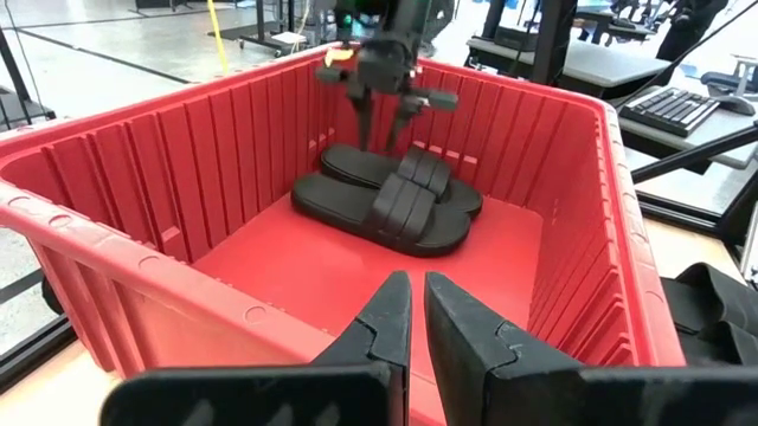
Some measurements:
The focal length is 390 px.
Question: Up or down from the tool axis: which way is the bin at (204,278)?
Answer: down

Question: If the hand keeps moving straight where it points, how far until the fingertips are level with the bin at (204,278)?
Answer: approx. 75 millimetres

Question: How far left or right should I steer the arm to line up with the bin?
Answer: left by 101 millimetres

